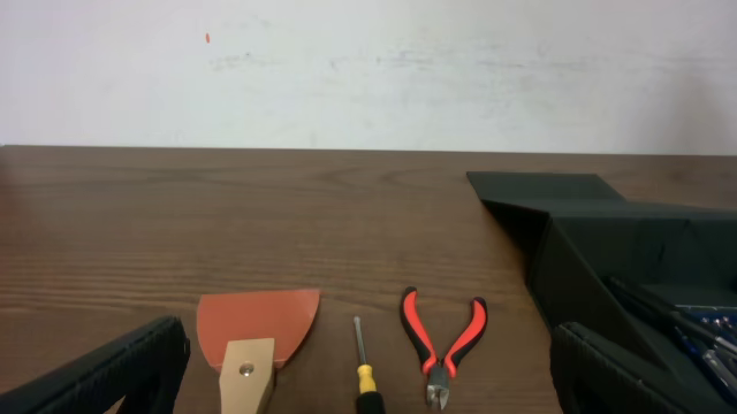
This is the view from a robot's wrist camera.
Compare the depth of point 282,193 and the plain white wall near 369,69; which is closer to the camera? point 282,193
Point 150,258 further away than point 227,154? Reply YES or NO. NO
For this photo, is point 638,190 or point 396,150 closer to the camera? point 638,190
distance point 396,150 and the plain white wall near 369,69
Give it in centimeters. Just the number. 14.3
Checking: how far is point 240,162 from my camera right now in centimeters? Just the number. 58.2
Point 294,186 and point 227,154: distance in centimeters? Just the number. 17.3
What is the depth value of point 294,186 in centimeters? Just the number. 51.7
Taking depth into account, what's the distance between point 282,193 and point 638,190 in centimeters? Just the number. 50.2
